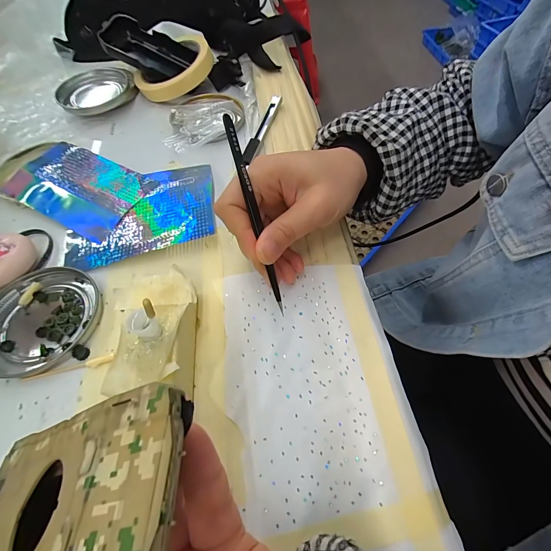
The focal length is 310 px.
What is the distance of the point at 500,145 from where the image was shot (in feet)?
0.790

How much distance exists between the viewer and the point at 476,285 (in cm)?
23.9

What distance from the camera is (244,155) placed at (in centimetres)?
30.4

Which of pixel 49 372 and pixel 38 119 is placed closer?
pixel 49 372

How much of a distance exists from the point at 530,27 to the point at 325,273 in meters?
0.221

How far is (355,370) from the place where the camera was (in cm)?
19.7

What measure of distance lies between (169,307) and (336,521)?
5.83 inches

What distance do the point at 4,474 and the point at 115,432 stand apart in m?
0.067

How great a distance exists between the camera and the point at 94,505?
0.266ft

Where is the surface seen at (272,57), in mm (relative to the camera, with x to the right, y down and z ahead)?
(-1, -297, 408)

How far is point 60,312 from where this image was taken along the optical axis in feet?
0.784

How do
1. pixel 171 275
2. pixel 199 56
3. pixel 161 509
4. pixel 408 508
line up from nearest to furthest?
pixel 161 509 < pixel 408 508 < pixel 171 275 < pixel 199 56

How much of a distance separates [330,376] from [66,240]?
0.798ft

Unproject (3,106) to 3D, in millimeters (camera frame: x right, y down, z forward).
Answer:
(-319, -203, 396)

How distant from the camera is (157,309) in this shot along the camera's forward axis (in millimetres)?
198

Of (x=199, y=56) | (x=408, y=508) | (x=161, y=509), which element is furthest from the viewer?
(x=199, y=56)

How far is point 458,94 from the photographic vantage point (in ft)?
0.923

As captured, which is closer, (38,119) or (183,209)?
(183,209)

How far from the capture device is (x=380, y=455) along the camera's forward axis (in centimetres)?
17.2

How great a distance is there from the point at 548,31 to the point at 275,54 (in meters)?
0.328

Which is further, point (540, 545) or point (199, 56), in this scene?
point (199, 56)

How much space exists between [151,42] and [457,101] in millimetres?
359

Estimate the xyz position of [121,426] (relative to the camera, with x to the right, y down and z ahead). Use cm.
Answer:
(-4.1, 4.1, 9.1)
